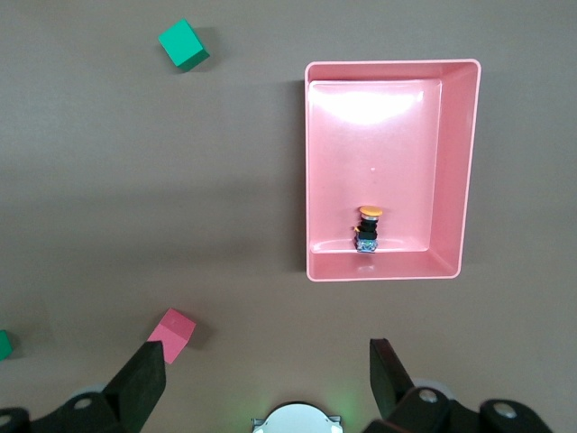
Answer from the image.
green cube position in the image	(182,43)
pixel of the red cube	(172,335)
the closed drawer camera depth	No closed drawer in this image.
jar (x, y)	Jar not visible.
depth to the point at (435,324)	68.0 centimeters.
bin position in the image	(388,271)
